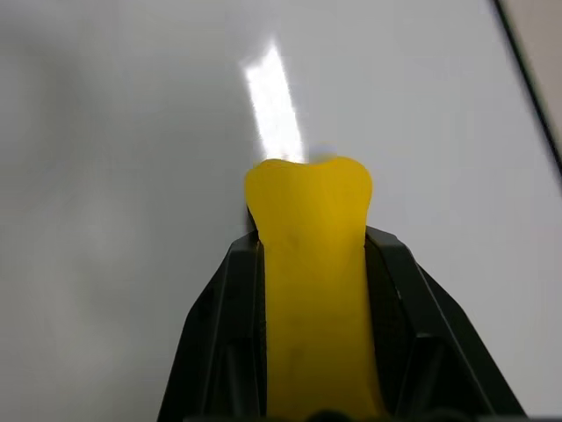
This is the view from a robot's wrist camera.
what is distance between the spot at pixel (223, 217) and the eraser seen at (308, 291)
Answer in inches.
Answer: 1.7 inches
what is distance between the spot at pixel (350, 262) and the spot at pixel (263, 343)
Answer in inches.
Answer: 1.2 inches
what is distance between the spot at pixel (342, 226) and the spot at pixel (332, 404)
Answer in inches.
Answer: 1.6 inches
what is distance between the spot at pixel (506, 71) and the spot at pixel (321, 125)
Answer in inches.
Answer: 3.3 inches
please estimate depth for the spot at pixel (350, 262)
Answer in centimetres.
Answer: 8.5 centimetres
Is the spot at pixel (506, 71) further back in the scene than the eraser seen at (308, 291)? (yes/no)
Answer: yes
